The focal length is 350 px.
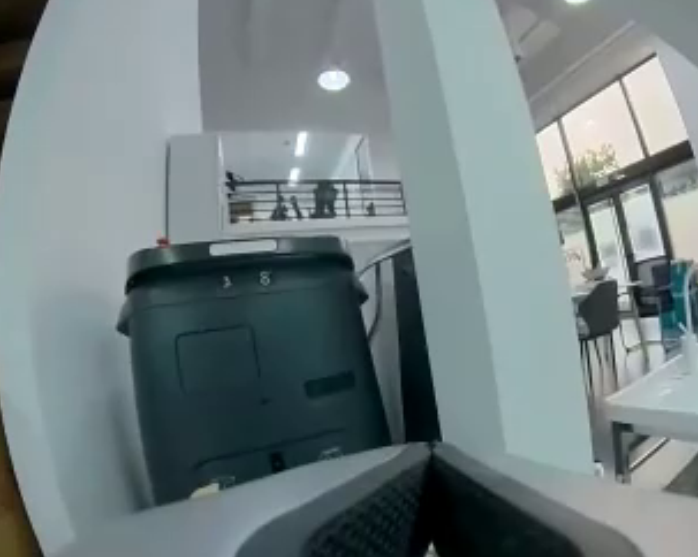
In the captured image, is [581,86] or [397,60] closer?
[397,60]

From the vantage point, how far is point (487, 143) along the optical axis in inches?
22.04

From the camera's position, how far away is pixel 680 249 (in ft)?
11.879

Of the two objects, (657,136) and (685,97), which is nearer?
(685,97)

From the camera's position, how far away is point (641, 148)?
3.873 m

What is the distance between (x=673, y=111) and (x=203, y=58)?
661.8 centimetres

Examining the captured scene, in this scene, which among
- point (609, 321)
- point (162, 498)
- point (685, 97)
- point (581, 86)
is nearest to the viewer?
point (162, 498)

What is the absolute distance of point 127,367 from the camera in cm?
97.8

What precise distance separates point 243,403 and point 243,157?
216.77 inches

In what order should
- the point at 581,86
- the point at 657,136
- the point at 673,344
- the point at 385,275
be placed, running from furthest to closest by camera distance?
1. the point at 581,86
2. the point at 657,136
3. the point at 673,344
4. the point at 385,275

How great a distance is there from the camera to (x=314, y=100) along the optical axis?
5100mm

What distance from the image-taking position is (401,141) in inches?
29.55

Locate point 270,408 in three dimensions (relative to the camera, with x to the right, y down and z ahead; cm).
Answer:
(-16.7, 26.8, 71.1)

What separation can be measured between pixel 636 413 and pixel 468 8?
106.3 cm

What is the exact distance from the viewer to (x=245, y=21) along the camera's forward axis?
12.266 feet

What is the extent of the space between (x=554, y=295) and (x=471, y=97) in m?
0.399

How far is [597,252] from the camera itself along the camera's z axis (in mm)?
4794

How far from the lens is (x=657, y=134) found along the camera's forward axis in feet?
11.924

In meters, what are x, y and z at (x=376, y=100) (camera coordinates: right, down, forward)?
(0.368, -2.893, 5.261)

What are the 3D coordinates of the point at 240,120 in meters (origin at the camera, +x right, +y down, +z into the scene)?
(-1.784, -2.478, 5.302)

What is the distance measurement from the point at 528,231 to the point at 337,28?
4695mm

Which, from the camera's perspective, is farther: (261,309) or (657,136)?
(657,136)

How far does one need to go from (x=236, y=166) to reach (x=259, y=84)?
4.674 feet
